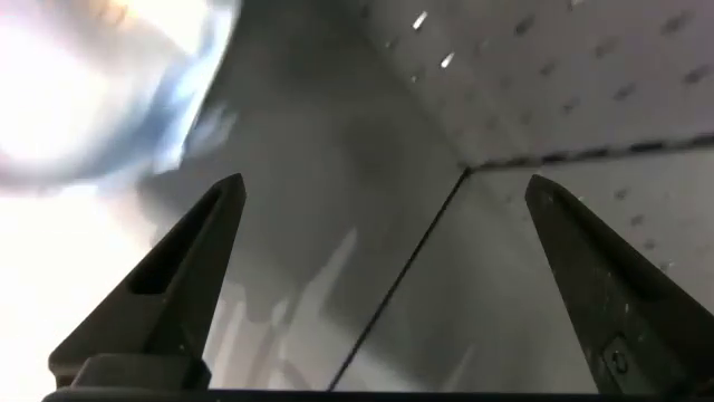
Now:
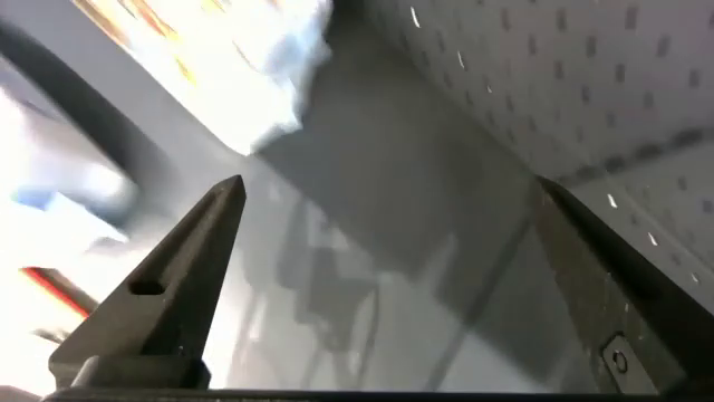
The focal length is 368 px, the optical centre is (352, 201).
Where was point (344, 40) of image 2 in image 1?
out of view
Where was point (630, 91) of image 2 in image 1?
[603, 78]
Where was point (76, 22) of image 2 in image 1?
out of view
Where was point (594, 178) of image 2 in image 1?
[522, 170]
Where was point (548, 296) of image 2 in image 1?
[450, 296]
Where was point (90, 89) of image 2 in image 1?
out of view
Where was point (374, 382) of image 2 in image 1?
out of view
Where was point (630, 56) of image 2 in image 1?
[622, 30]
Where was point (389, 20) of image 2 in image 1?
out of view
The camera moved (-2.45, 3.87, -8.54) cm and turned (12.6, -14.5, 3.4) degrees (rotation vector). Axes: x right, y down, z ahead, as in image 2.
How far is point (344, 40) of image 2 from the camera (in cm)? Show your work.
Same point in image 1: out of view, so can't triangulate
Depth by eye ≈ 30.3 cm
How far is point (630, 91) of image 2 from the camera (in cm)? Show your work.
Same point in image 1: (603, 78)
Lens distortion: small
Corrected for the turn = (603, 78) rotated by (-12.6, 14.5, -3.4) degrees = (741, 125)
Parallax in x = 741 - 630 = 111 px
Pixels from centre = 741 - 352 = 389 px
Depth = (focal length * move right - pixels from centre * move ahead) / parallax = (368 * (-2.45) - 389 * (-8.54)) / 111 = (-901.6 - (-3322.06)) / 111 = 2420.46 / 111 = 21.8 cm
